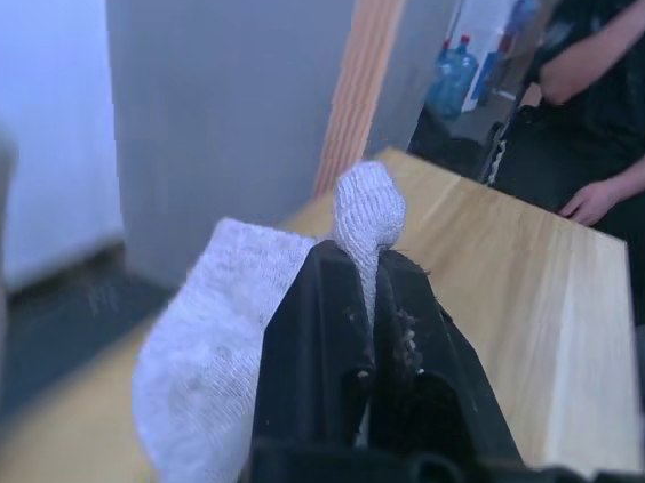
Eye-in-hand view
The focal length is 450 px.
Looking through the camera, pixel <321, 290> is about 7.2 cm away.
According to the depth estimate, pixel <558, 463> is 24.7 cm from the camera.
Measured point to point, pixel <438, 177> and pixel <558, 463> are 34.0 cm apart.
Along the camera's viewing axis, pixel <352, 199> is 9.3 cm out.
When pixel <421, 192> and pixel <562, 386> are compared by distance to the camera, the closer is pixel <562, 386>.
